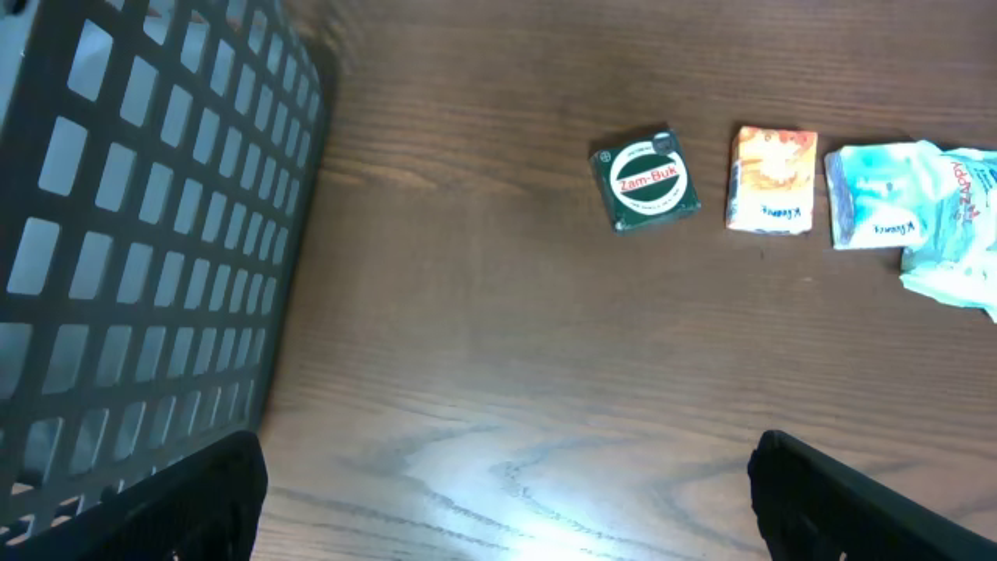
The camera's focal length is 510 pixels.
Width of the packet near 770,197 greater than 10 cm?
no
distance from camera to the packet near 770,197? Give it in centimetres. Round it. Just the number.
36
